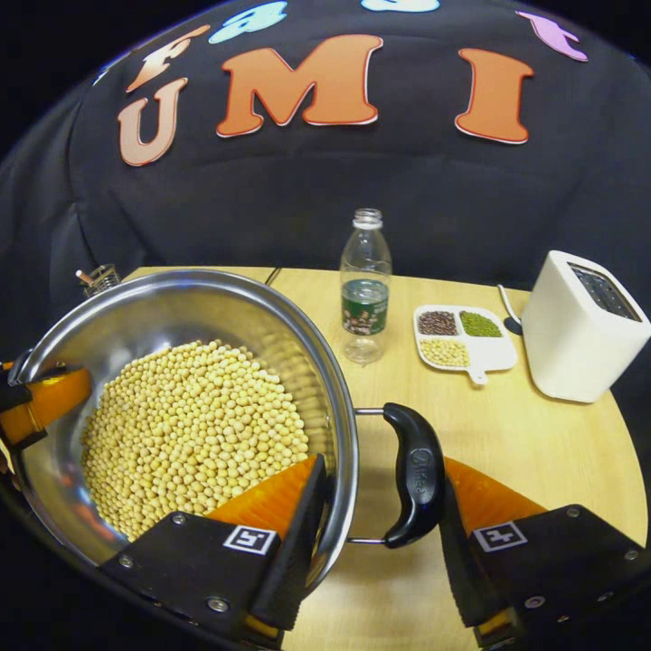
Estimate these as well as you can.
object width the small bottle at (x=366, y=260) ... 5.2 centimetres
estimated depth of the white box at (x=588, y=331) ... 26.6 centimetres
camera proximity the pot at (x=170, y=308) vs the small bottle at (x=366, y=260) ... The pot
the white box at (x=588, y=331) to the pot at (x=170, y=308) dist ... 40.7 centimetres
